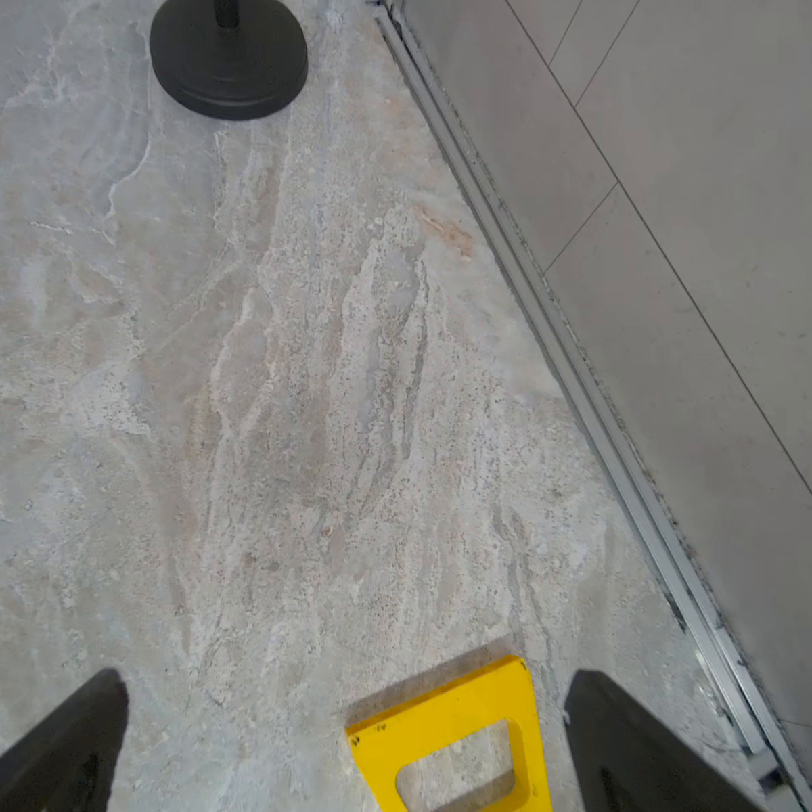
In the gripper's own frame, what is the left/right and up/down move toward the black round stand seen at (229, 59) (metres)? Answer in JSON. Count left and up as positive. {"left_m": 0.091, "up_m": 0.163}
